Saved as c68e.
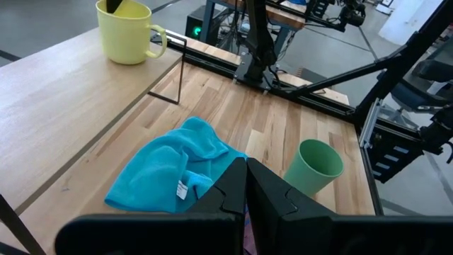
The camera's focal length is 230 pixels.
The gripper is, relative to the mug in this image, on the right.
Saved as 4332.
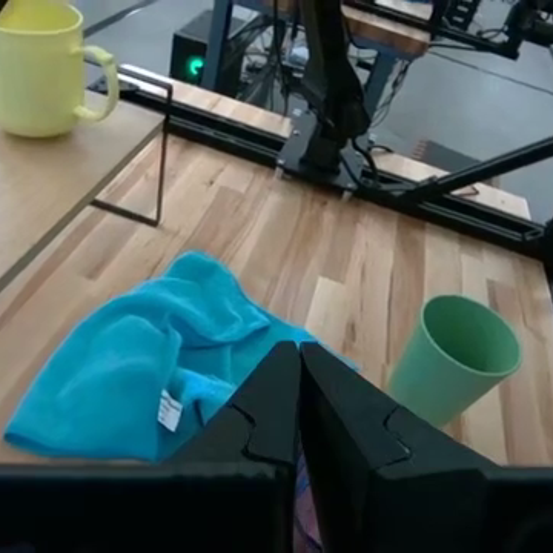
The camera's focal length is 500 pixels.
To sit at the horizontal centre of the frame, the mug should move left.
